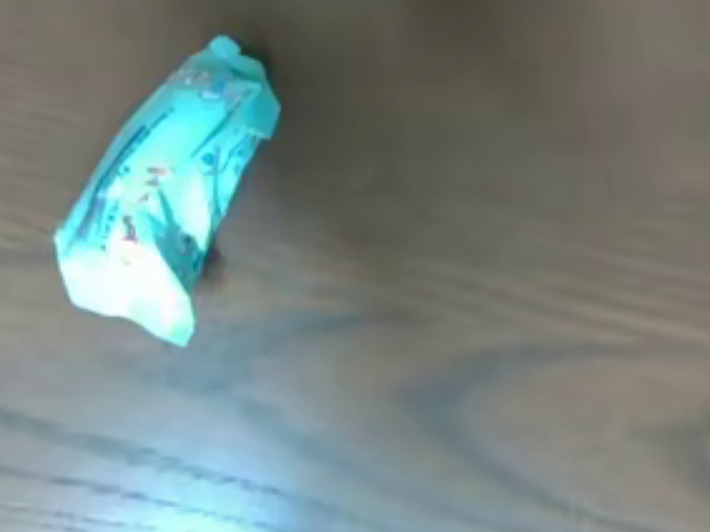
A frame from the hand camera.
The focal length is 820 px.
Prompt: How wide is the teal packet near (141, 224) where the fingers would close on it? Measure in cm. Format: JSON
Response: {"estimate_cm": 5.1}

